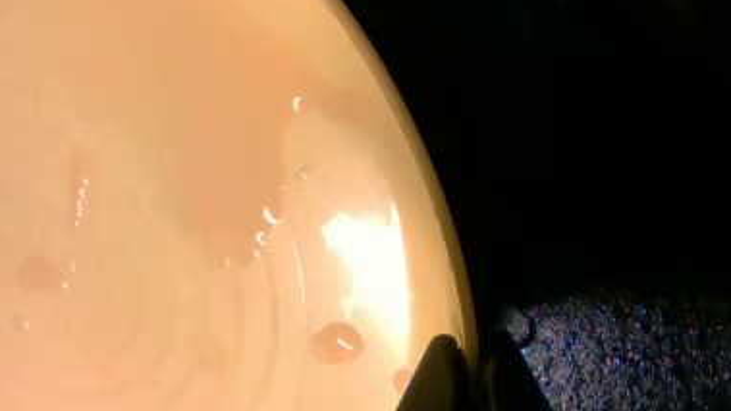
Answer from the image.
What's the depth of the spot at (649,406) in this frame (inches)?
4.0 in
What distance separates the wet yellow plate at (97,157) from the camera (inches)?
4.7 in
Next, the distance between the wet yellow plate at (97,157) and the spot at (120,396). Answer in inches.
2.0 in
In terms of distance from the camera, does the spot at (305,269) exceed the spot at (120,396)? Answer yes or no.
no
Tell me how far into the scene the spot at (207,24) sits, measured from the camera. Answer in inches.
4.1 in
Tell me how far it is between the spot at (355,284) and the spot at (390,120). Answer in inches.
1.2 in
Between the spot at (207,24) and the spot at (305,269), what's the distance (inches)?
1.7 in
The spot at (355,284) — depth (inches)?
4.3 in
